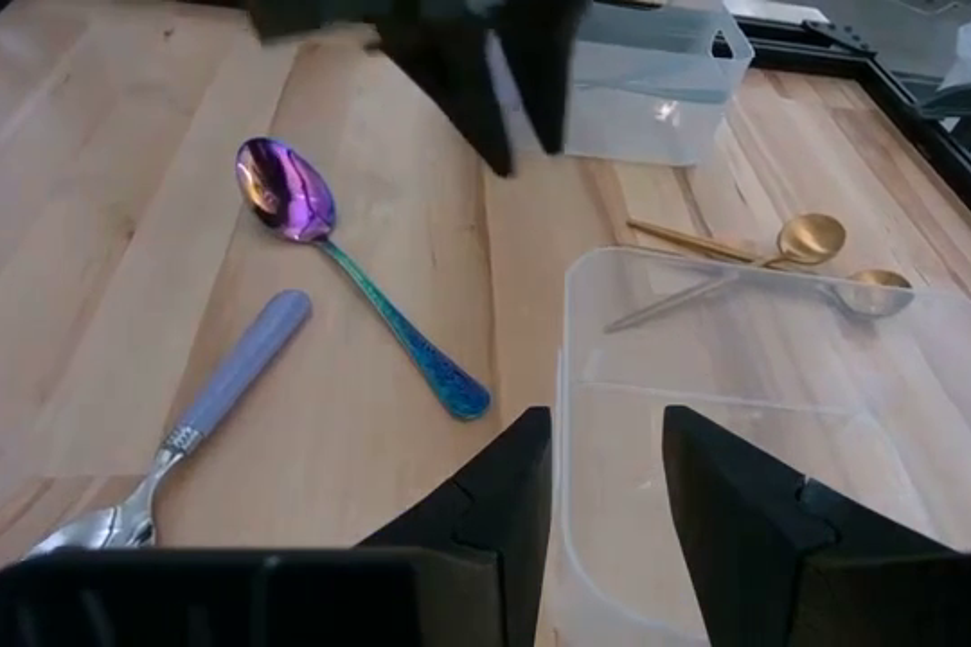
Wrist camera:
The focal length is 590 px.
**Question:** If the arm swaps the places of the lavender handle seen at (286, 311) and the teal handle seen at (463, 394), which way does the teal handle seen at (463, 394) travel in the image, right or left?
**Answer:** Left

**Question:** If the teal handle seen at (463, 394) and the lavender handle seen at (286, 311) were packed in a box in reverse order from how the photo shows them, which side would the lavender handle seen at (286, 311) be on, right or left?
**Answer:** Right

